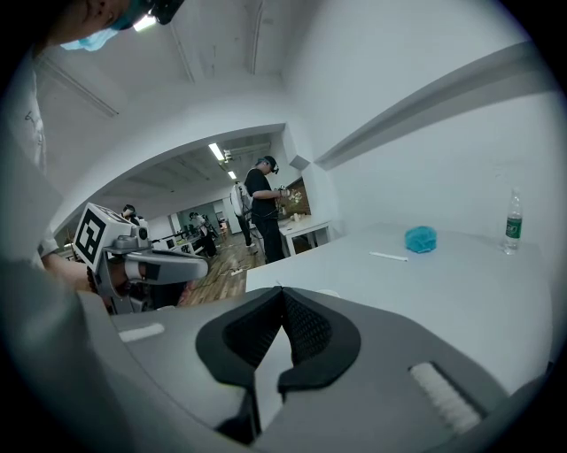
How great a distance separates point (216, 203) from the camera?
4.83 meters

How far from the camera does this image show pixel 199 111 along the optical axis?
1.25 m

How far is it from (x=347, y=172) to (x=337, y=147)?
0.28 meters

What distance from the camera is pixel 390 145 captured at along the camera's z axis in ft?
2.35

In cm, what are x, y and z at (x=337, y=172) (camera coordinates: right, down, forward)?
(59.8, -58.4, 137.6)

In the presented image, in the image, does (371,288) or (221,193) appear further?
(221,193)

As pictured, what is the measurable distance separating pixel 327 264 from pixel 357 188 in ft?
3.11

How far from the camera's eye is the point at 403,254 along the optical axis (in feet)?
1.42

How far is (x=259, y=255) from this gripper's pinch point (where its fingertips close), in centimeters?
302.2

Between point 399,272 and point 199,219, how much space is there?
4.08m

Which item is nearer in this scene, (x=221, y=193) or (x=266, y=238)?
(x=266, y=238)

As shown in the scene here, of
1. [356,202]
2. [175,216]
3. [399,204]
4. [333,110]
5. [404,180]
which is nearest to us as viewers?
[404,180]

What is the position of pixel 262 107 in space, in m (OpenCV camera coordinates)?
(-0.281, -1.538, 1.417)

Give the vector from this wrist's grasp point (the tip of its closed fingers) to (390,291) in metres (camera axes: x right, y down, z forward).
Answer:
(0.313, 0.141, 0.197)

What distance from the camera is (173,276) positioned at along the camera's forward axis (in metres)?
0.12

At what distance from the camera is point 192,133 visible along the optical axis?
1276mm

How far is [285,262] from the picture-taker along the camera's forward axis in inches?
27.95

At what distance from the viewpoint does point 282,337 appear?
0.28 metres

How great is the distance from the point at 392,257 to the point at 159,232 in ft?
22.53

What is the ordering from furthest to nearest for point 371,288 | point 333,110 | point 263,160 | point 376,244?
point 263,160 > point 333,110 > point 376,244 > point 371,288

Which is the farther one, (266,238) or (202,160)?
(202,160)

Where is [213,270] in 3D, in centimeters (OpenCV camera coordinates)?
(-157.6, 101.8, 269.0)

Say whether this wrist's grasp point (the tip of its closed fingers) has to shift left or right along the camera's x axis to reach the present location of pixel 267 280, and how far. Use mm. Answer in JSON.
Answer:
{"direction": "left", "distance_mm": 69}

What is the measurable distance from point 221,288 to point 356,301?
2117mm

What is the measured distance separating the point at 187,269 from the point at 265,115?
6.436 feet

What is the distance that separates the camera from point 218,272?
249.4cm

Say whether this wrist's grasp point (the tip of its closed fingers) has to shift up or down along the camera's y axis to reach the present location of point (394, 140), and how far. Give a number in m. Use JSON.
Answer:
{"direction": "up", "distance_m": 0.628}
